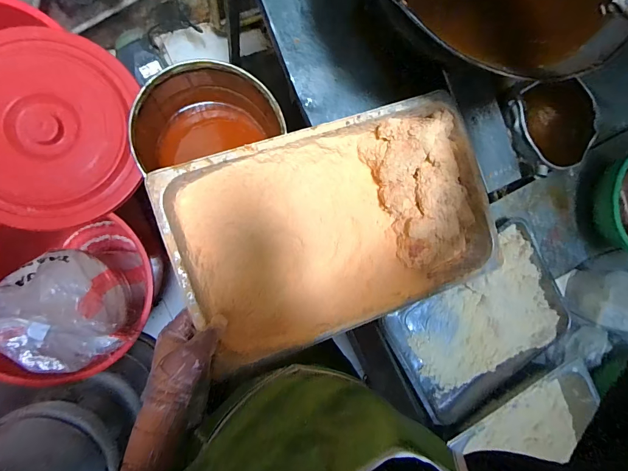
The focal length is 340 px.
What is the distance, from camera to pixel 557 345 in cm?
80.2

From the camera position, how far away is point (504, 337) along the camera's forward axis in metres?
0.746

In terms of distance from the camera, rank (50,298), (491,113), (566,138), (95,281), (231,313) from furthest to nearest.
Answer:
(95,281)
(50,298)
(566,138)
(491,113)
(231,313)

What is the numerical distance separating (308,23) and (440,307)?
24.76 inches

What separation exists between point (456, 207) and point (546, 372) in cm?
41.5

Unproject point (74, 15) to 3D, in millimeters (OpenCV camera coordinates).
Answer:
(-779, -716, 1113)

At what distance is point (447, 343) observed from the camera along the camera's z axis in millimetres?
732

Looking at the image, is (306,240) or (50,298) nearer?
(306,240)

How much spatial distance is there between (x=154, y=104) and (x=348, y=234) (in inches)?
20.26

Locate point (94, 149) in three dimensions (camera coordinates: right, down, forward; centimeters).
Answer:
(-60.1, -23.6, 93.7)

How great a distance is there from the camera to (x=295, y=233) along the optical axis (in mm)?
602

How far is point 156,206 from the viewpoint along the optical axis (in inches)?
19.91

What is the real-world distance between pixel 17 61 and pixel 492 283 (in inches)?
51.97

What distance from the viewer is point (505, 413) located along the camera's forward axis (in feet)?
2.109

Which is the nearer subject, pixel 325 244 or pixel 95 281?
pixel 325 244

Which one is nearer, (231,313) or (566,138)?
(231,313)

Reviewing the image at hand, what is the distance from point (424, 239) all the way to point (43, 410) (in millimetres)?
1019

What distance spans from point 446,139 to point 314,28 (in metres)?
0.329

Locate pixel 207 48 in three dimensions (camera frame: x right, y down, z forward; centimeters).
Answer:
(-46.5, -82.0, 149.9)

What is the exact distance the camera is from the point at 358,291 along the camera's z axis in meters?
0.648

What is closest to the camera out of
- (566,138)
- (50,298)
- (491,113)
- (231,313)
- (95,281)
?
(231,313)

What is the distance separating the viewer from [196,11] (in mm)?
1332

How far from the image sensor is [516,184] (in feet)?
2.508
